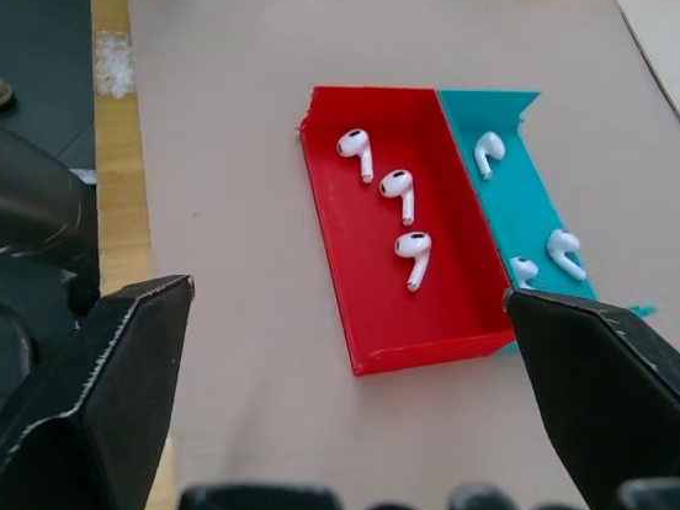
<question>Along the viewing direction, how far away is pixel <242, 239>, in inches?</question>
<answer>9 in</answer>
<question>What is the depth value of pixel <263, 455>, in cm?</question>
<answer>19 cm</answer>
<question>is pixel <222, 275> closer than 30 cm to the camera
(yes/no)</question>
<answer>yes</answer>
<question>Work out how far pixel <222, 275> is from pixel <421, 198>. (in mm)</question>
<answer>119 mm</answer>
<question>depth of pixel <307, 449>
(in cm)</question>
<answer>20 cm</answer>
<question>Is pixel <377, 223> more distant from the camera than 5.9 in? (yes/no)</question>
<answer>yes</answer>
